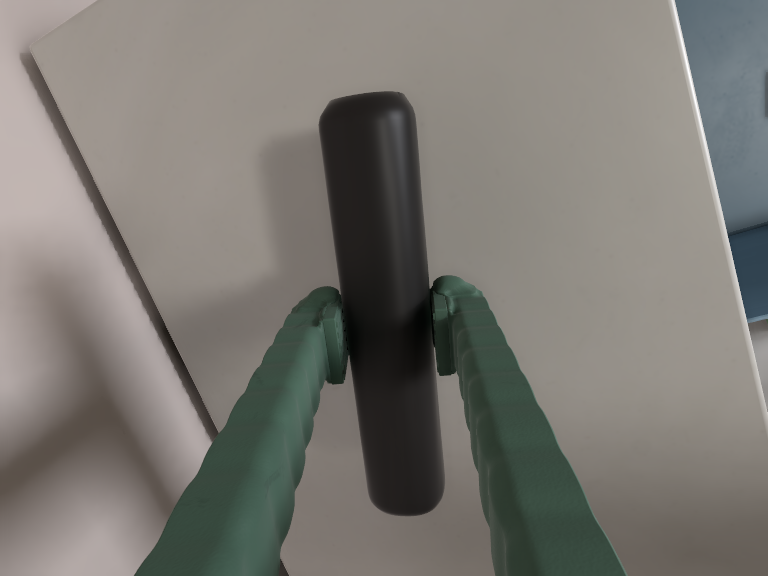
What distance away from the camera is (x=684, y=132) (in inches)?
9.70

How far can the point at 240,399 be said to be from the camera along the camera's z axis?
0.445 ft

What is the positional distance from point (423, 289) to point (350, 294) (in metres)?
0.035

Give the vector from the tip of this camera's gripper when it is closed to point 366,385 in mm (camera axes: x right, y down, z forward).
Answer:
(-11, 31, -10)

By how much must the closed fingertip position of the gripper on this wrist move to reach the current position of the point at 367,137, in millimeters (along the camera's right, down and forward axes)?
(-10, -81, -46)

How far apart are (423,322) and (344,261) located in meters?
0.048

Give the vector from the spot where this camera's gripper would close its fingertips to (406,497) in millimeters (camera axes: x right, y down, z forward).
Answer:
(9, 93, 2)

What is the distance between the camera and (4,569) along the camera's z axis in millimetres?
226

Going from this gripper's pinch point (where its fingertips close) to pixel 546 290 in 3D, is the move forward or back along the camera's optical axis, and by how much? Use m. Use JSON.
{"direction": "forward", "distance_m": 0.052}

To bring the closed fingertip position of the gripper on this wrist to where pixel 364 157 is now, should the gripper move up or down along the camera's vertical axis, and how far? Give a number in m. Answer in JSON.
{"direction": "up", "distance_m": 0.073}

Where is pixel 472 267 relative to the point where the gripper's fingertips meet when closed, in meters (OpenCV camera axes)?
(0.055, -0.031, 0.058)

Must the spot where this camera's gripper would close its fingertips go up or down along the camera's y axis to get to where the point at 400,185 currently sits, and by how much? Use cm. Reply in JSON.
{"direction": "up", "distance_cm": 6.2}

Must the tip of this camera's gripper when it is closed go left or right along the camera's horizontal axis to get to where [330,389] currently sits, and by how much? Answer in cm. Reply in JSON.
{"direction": "left", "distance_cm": 4.4}

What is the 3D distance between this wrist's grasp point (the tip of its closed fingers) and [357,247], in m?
0.050

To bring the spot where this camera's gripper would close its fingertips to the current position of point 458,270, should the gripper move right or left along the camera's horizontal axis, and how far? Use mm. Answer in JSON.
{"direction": "right", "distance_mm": 47}

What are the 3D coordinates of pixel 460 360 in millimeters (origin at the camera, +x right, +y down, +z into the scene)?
(28, 27, 165)

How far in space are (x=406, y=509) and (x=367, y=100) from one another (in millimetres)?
204

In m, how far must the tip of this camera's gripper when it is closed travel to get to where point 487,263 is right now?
0.091

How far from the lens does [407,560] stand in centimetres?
36.9

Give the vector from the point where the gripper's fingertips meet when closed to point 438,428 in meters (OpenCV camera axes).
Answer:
(0.027, 0.058, 0.007)
